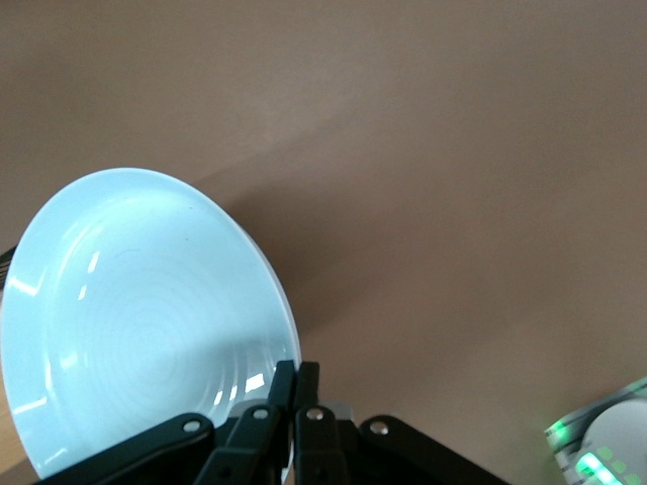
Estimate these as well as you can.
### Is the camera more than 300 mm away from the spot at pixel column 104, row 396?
nope

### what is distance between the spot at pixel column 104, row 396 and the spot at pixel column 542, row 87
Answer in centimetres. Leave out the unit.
57.7

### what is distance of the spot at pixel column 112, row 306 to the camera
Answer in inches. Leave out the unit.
7.4

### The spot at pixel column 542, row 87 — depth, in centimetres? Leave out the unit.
50.7

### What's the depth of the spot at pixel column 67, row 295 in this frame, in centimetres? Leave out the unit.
18.9

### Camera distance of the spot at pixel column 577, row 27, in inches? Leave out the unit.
19.4

